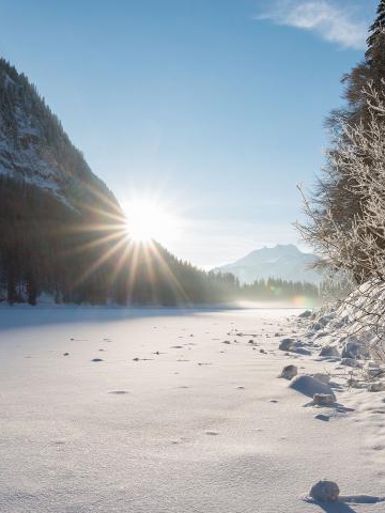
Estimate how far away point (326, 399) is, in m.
5.395
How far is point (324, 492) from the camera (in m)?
2.680
